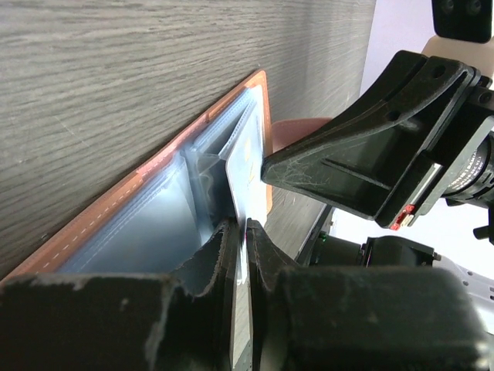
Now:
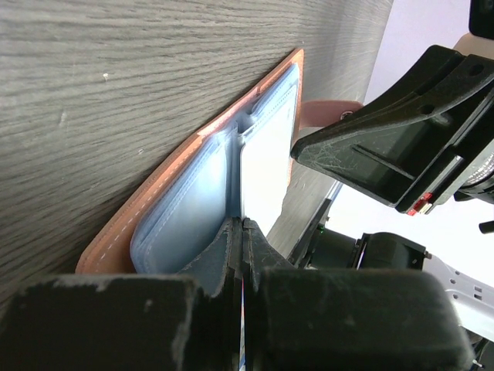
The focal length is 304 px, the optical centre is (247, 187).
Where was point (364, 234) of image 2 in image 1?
[369, 238]
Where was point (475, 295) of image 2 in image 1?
[491, 297]
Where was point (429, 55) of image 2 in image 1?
[396, 61]
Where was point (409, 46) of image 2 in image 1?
[400, 37]
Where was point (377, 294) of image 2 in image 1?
on the gripper
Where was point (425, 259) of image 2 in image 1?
[434, 261]
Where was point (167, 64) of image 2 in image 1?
[60, 141]
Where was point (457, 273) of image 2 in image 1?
[469, 273]
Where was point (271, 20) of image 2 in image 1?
[206, 55]
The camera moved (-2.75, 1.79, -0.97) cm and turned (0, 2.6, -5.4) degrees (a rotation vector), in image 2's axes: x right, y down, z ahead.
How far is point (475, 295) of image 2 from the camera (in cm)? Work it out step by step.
In image 1: (491, 297)
Lens distortion: small
Corrected for the turn = (491, 297) rotated by (0, -2.6, 5.4) degrees = (458, 314)
Disparity in y = 314 - 295 = 19 px
Pixels from centre = 314 - 187 = 127 px
Depth = (focal length × move down - pixels from centre × move ahead) / disparity = (304 × 1.79 - 127 × (-0.97)) / 19 = (544.16 - (-123.19)) / 19 = 667.35 / 19 = 35.1 cm
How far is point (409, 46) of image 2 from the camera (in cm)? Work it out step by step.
In image 1: (400, 37)
Lens distortion: small
Corrected for the turn = (400, 37) rotated by (0, -2.6, 5.4) degrees = (396, 54)
Disparity in x = 396 - 409 = -13 px
Pixels from centre = 396 - 247 = 149 px
Depth = (focal length × move right - pixels from centre × move ahead) / disparity = (304 × (-2.75) - 149 × (-0.97)) / (-13) = (-836 - (-144.53)) / (-13) = -691.47 / (-13) = 53.2 cm
